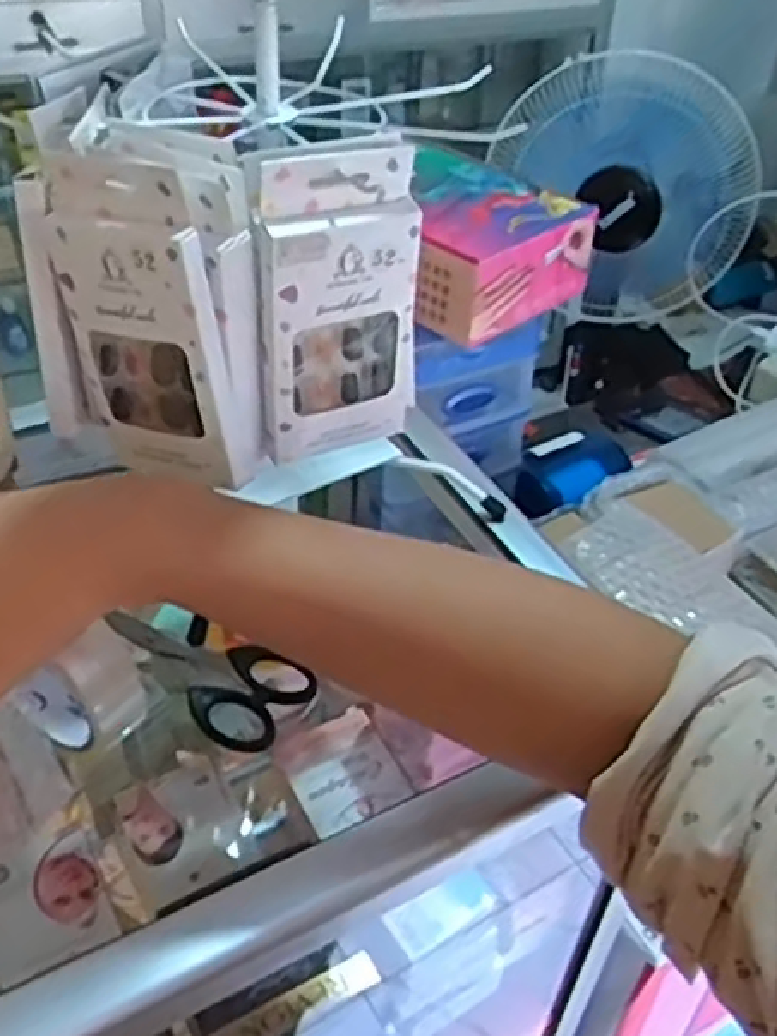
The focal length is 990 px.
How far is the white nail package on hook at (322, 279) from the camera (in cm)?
44.2
